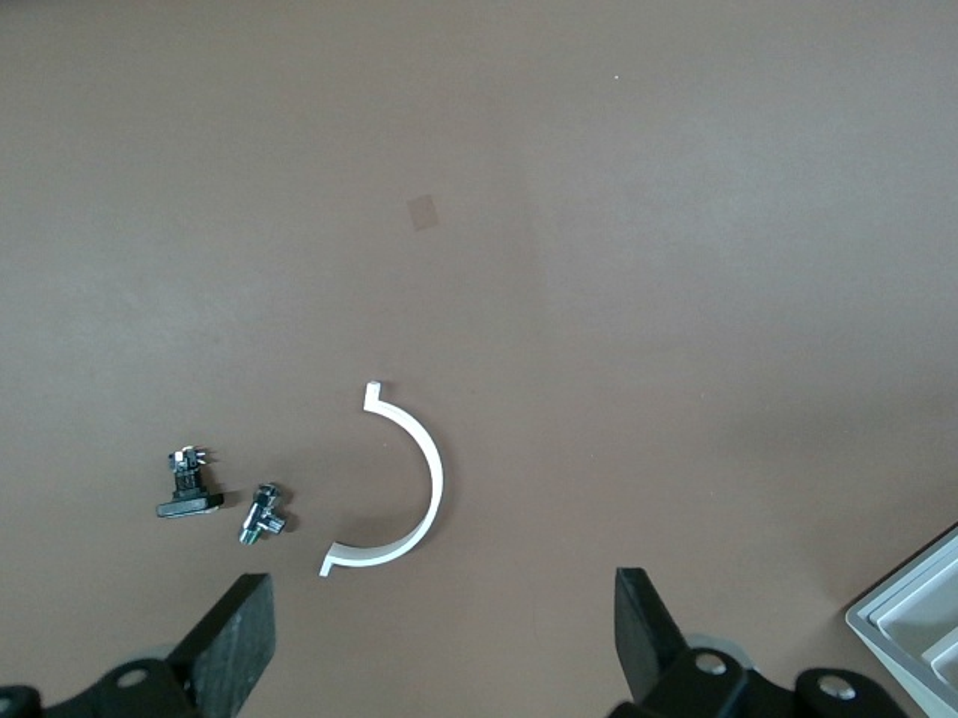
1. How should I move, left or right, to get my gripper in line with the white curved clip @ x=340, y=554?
The white curved clip @ x=340, y=554? left.
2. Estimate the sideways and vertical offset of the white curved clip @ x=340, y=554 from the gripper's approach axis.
It's 130mm to the left and 156mm down.
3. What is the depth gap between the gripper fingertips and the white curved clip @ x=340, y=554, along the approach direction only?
387mm in the pointing direction.
